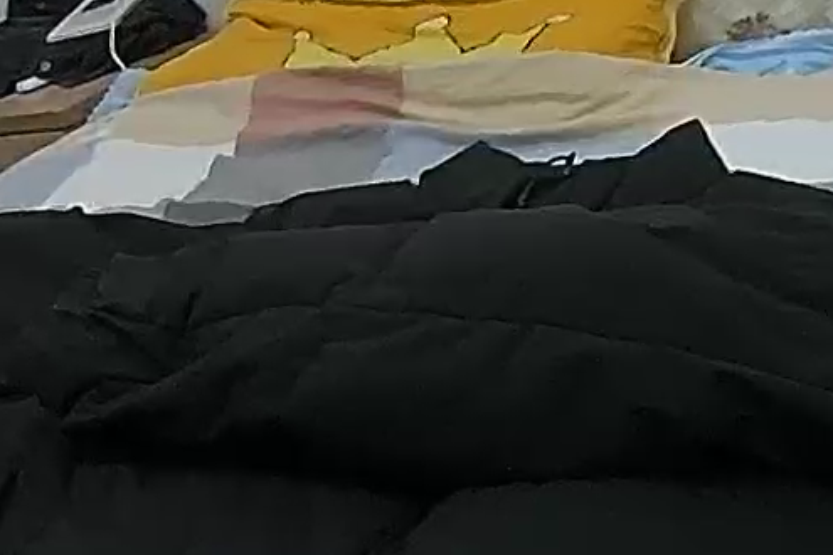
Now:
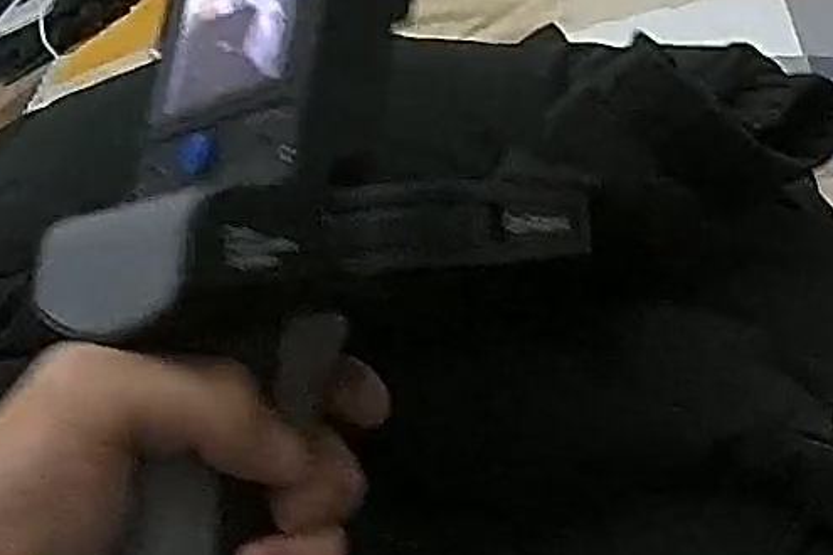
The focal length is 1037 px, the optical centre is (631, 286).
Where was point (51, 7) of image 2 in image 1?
[121, 20]
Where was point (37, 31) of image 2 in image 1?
[105, 40]
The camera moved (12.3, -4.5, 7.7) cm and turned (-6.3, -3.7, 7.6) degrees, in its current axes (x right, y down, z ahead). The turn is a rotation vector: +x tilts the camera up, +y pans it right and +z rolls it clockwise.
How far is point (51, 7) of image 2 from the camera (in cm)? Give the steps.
In image 1: (121, 20)
Lens distortion: too large to triangulate
Depth ≈ 133.7 cm
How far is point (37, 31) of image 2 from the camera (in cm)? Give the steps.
In image 1: (105, 40)
Lens distortion: too large to triangulate
Depth ≈ 130.5 cm
